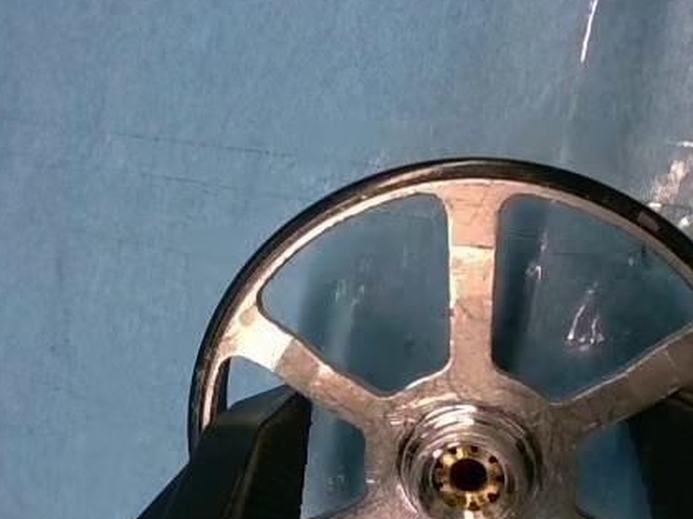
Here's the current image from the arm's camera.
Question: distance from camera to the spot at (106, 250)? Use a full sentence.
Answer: Looking through the camera, the spot at (106, 250) is about 15.6 cm away.

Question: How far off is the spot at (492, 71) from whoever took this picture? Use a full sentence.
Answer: The distance between the lens and the spot at (492, 71) is 11.9 cm.

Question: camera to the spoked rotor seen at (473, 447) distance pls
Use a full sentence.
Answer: Relative to the camera, the spoked rotor seen at (473, 447) sits at a depth of 8.8 cm.

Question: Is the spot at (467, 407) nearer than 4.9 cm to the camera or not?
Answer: no

